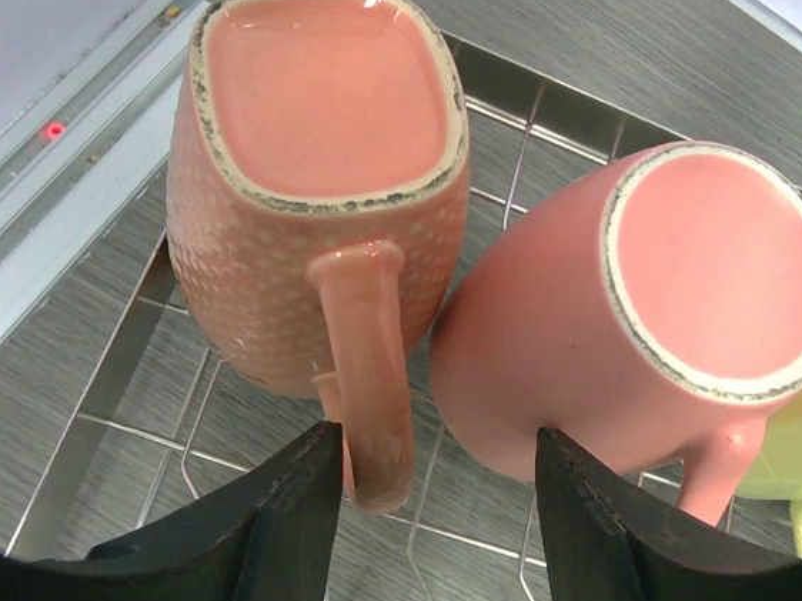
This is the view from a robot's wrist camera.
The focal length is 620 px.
Query: Is the mug located at x=638, y=321 on the gripper's right or left side?
Result: Relative to the end effector, the mug located at x=638, y=321 falls on the right.
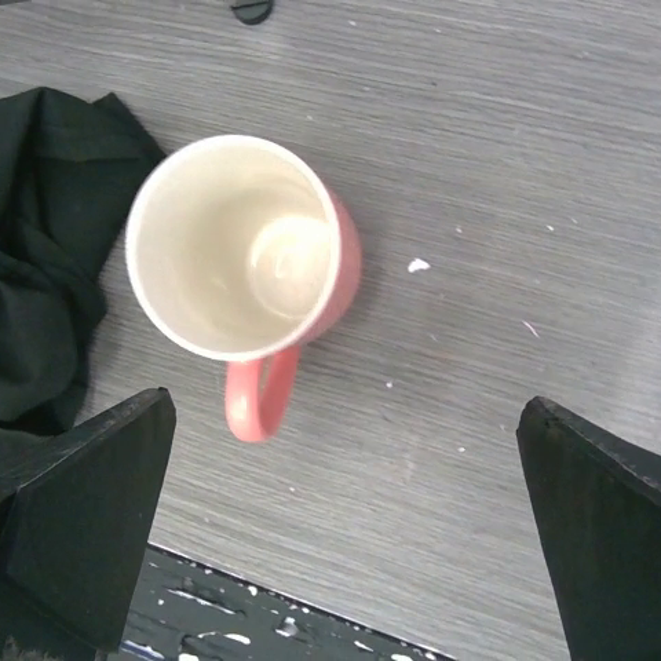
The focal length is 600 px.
Query: Is the pink-handled mug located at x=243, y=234 on the gripper's right or left side?
Result: Relative to the end effector, the pink-handled mug falls on the left.
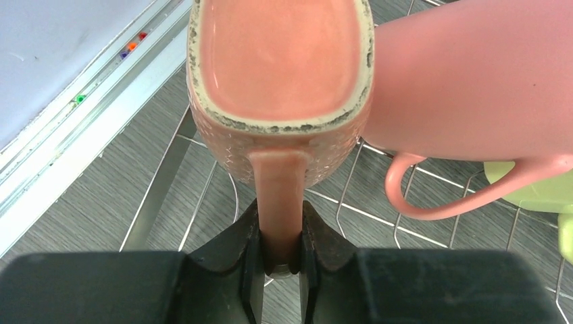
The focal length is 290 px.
Query: Is the pink-handled mug located at x=472, y=102 on the gripper's right or left side?
Result: Relative to the end effector, the pink-handled mug located at x=472, y=102 falls on the right.
